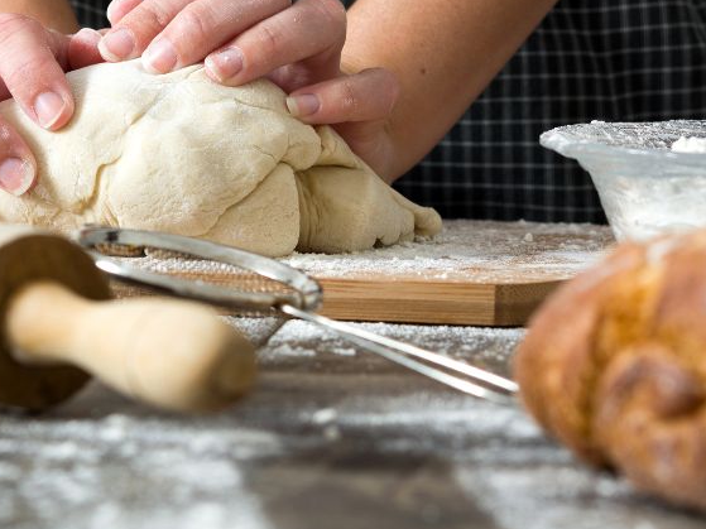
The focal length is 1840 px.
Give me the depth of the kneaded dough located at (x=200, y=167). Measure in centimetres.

About 93.3 cm.

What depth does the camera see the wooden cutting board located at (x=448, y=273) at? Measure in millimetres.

About 883 mm.

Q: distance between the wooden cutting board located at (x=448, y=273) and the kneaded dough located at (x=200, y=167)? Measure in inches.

About 5.5 in.

